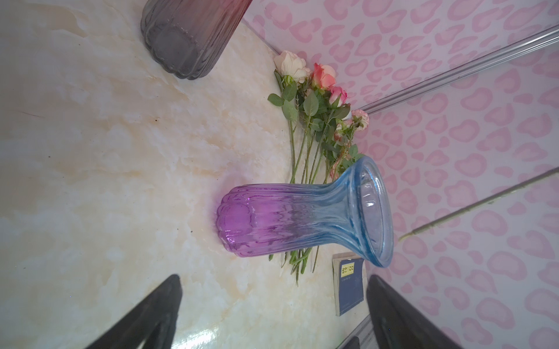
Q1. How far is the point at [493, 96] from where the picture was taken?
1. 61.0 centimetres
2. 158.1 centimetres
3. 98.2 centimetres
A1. 1. 61.0 centimetres

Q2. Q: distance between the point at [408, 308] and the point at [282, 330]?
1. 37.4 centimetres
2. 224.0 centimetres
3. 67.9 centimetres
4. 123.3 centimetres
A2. 1. 37.4 centimetres

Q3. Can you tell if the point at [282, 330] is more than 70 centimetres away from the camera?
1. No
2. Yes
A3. 1. No

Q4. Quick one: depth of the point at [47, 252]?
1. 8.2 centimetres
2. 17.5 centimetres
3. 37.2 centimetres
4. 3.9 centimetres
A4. 2. 17.5 centimetres

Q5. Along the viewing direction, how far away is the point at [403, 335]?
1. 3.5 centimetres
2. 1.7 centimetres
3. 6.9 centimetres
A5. 3. 6.9 centimetres

